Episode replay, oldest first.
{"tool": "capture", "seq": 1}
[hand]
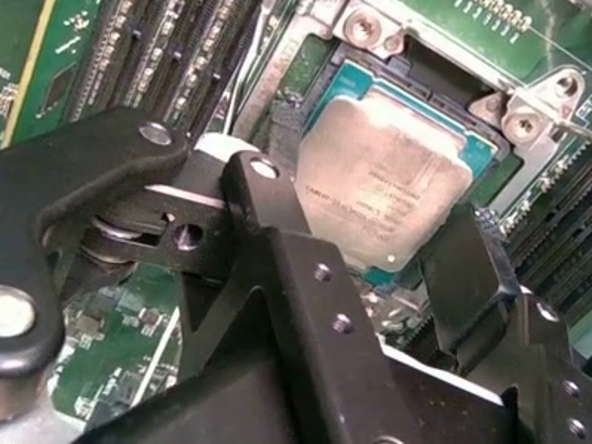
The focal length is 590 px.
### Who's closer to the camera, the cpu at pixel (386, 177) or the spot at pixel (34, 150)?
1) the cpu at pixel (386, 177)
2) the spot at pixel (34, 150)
2

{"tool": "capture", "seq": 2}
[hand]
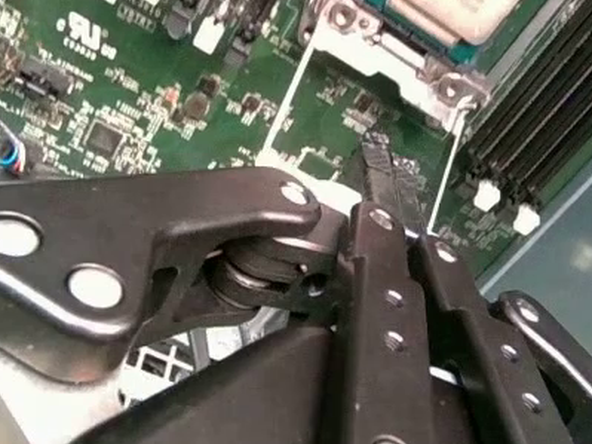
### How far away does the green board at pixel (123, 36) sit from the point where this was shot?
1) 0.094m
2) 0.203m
2

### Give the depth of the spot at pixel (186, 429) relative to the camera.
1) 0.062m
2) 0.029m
1

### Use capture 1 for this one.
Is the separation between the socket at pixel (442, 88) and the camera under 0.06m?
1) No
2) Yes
1

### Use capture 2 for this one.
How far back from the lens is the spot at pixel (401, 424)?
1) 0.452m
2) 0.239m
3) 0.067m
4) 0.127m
3

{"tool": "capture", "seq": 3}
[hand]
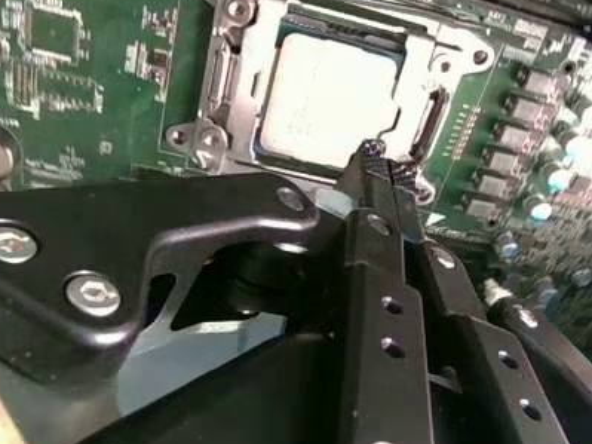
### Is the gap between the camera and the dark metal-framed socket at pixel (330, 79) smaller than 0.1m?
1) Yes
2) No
2

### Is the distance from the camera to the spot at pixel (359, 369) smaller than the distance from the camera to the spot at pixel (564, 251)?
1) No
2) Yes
2

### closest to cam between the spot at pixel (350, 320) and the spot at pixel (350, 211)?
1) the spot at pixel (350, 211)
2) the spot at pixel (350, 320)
2

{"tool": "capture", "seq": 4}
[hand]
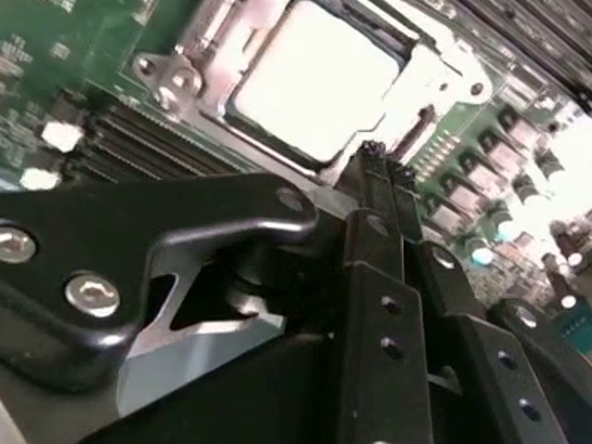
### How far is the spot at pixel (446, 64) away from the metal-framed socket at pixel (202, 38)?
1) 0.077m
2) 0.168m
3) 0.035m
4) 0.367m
1

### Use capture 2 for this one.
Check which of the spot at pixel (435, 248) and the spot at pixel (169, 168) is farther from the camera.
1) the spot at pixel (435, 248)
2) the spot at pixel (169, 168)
2

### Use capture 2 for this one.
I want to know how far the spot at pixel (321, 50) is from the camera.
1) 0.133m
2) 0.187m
2

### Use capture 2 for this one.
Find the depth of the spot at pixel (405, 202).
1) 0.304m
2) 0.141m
2

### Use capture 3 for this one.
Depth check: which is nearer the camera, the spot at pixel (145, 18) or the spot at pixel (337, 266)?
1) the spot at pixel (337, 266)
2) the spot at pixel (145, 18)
1

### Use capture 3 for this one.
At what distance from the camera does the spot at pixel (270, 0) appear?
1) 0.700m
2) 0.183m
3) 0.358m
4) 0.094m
2

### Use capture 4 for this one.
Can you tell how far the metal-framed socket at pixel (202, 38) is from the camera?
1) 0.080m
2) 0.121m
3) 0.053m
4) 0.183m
4

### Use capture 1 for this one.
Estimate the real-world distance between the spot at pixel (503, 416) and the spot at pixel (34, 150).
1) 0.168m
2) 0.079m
2

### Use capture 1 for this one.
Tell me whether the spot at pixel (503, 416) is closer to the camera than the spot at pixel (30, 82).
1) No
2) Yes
2

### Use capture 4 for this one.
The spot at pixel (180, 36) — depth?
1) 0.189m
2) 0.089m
1

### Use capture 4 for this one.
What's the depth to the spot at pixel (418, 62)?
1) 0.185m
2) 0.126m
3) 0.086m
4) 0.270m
1

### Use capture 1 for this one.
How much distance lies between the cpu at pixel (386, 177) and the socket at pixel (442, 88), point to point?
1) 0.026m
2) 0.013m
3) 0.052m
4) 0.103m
1

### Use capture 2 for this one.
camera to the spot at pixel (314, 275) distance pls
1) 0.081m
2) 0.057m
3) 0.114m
3

